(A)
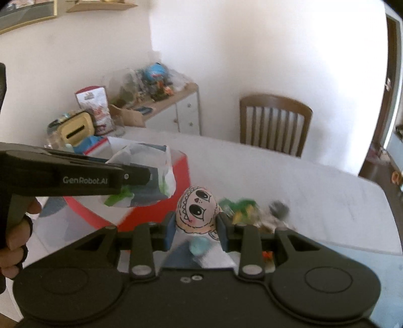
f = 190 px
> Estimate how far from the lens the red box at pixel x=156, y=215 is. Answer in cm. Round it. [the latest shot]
33
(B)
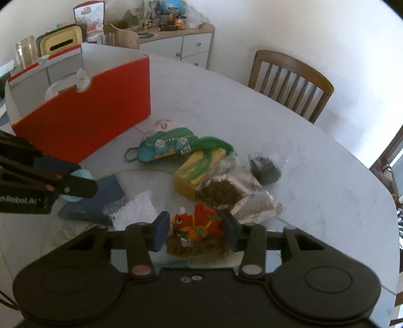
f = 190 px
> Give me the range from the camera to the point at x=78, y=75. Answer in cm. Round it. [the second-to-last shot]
70
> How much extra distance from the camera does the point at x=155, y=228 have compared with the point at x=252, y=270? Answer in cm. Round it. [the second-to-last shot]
4
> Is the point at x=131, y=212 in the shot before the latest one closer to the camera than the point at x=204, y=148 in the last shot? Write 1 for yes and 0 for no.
0
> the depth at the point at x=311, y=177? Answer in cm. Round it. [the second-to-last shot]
45
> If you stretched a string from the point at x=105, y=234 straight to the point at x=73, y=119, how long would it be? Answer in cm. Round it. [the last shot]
18
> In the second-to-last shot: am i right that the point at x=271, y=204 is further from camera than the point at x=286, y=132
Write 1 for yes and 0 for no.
0
